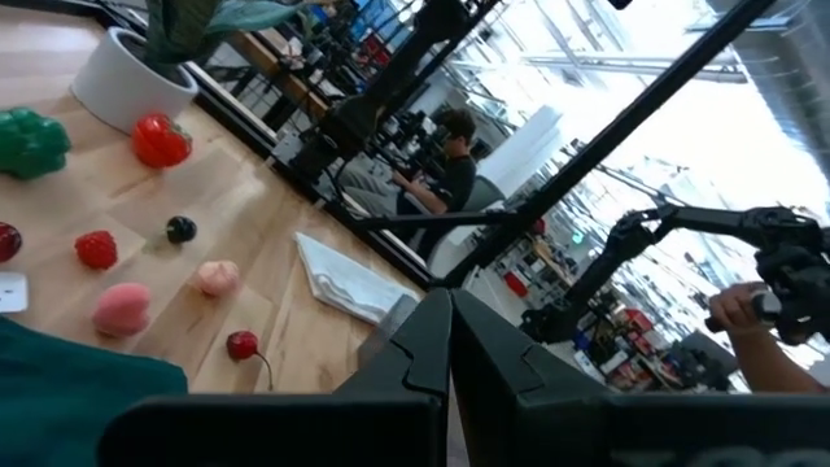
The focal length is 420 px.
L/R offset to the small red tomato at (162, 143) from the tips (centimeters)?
27.2 cm to the left
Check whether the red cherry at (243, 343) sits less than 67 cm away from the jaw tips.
Yes
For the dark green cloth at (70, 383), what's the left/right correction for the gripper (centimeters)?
19.1 cm to the left
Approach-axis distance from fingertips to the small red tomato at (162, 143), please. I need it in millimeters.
335 mm
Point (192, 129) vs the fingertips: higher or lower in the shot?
Higher
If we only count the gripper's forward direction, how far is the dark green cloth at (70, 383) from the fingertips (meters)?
0.080 m
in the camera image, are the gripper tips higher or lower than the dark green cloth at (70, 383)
Higher
